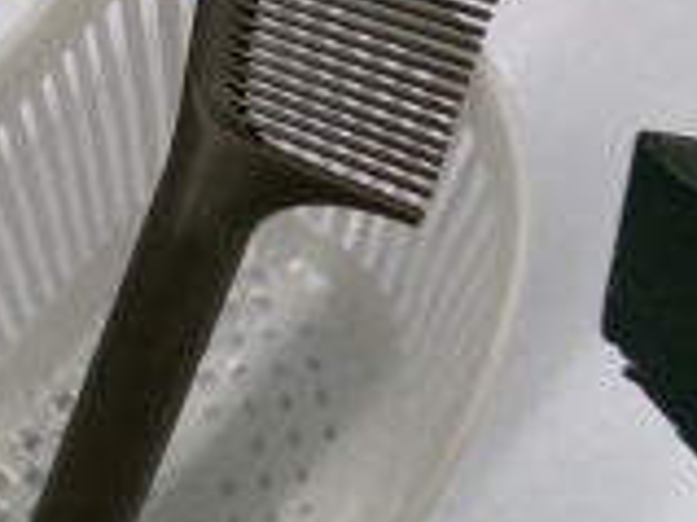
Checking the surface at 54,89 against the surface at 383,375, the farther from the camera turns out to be the surface at 383,375.
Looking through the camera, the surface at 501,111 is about 5.9 inches away.
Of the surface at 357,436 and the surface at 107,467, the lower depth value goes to the surface at 107,467.
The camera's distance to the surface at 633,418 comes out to 9.0 inches.
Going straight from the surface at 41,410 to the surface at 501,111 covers 4.6 inches.
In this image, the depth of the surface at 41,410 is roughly 8.0 inches.
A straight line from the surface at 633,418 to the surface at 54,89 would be 5.8 inches long.
